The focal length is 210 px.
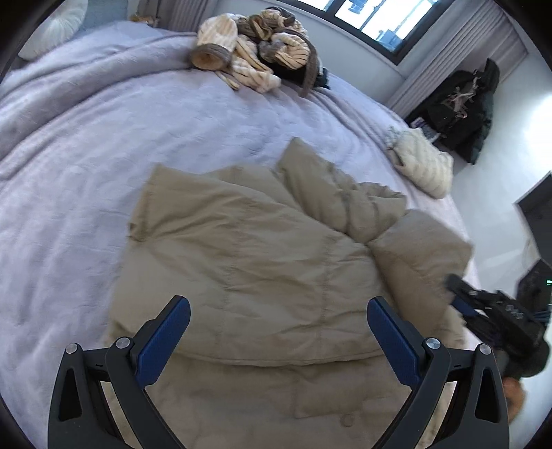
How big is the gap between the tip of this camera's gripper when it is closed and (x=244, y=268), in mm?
67

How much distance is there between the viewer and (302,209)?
0.249 metres

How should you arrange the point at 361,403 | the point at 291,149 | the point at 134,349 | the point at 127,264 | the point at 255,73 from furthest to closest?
the point at 255,73, the point at 291,149, the point at 361,403, the point at 127,264, the point at 134,349

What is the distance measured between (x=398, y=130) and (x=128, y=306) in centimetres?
87.9

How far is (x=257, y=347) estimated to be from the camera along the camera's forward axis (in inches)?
6.48

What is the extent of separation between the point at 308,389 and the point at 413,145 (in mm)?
681

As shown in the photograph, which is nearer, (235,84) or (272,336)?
(272,336)

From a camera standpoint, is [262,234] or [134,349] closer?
[134,349]

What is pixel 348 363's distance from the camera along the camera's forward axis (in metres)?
0.193

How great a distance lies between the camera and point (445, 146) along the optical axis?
45.54 inches

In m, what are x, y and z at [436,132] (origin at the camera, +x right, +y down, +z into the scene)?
(1.208, -0.778, 1.120)

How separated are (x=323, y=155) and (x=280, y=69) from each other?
1.176ft

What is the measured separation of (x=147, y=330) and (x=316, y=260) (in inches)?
6.69

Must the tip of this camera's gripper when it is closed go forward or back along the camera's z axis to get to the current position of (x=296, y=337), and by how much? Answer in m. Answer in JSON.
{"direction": "forward", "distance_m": 0.041}

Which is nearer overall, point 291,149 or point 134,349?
point 134,349

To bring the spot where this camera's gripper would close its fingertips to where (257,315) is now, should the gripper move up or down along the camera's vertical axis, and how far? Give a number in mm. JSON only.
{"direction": "down", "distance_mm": 34}

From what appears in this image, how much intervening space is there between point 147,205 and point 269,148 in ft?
0.789

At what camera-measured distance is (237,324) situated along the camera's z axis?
0.549ft

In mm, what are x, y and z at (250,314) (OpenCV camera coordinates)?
(-22, 68, 175)

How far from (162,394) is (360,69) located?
183.8 centimetres

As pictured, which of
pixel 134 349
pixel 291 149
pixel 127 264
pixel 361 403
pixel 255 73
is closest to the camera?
pixel 134 349

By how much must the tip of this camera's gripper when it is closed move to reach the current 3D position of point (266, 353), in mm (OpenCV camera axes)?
(-8, 67, 35)

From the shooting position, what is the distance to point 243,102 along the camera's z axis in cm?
40.6

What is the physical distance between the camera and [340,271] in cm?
21.6

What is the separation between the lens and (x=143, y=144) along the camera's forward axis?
252mm

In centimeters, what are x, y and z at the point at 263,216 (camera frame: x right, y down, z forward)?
(-1.3, -1.9, 21.0)

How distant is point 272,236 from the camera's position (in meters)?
0.205
